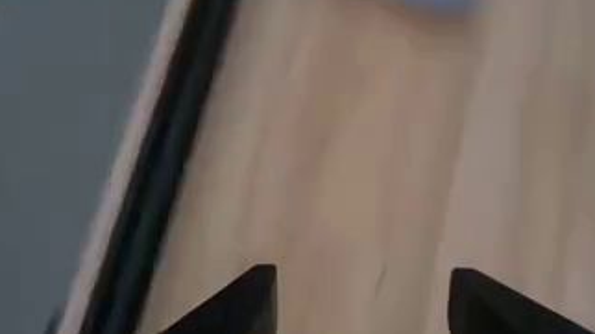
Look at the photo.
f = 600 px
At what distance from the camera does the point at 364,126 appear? From the viewpoint of this photo, the point at 364,126 is 29.3 centimeters away.
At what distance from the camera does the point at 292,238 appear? From the viewpoint of this photo, the point at 292,238 is 28.3 centimeters away.
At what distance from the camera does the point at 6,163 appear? From the viewpoint of this photo, the point at 6,163 is 134.6 centimeters away.
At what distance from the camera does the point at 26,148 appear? From the viewpoint of this photo, the point at 26,148 is 135.0 centimeters away.
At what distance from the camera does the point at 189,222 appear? From the viewpoint of this photo, the point at 189,222 is 29.6 centimeters away.
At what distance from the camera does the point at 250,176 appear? From the viewpoint of this photo, the point at 250,176 is 29.7 centimeters away.
